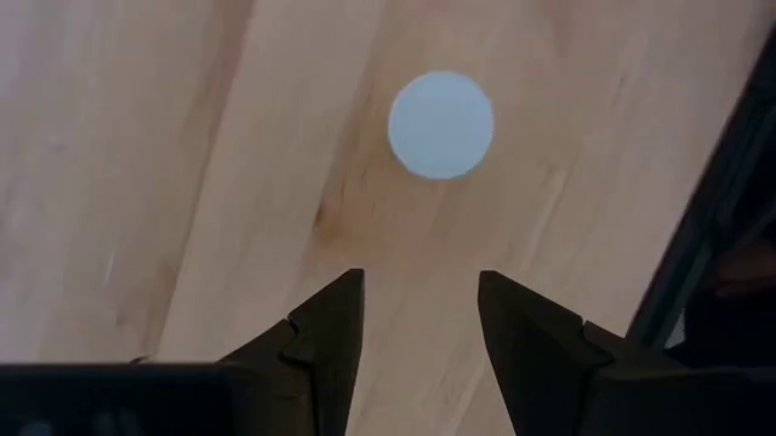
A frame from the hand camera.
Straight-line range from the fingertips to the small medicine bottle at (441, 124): 45 mm.
